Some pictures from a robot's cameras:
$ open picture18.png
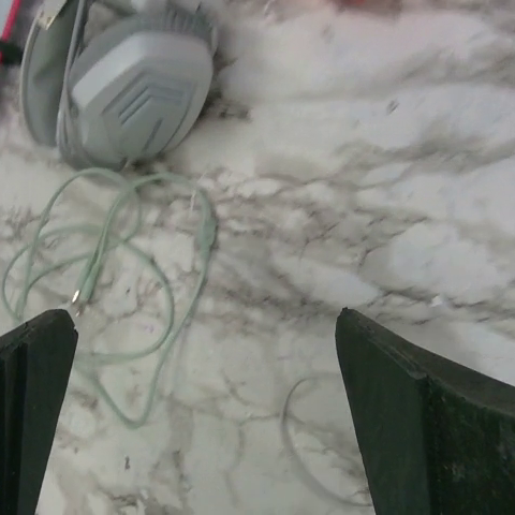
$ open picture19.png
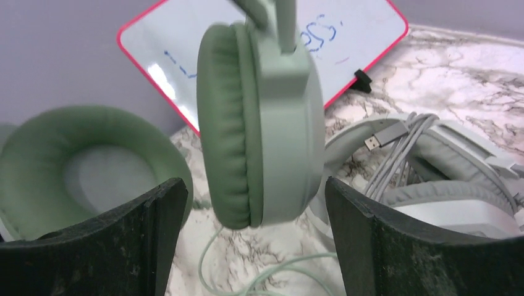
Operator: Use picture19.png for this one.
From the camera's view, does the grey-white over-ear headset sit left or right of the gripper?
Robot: right
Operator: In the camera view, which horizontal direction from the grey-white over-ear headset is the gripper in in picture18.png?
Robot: right
